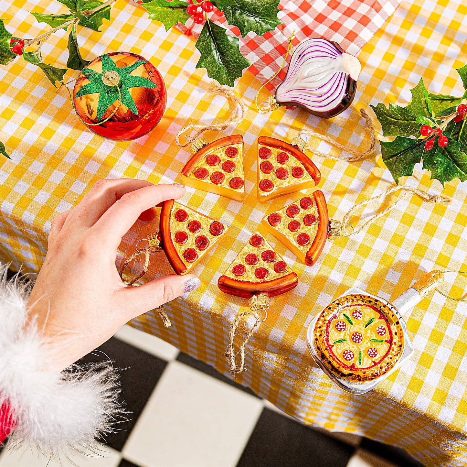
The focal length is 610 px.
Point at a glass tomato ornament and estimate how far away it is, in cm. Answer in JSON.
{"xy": [119, 96], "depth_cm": 43.9}
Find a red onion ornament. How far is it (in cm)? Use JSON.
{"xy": [317, 79], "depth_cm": 46.8}
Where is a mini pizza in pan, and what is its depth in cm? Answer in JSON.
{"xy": [358, 338], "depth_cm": 42.3}
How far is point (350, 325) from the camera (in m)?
0.425
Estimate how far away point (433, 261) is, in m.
0.468
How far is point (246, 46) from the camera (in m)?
0.513
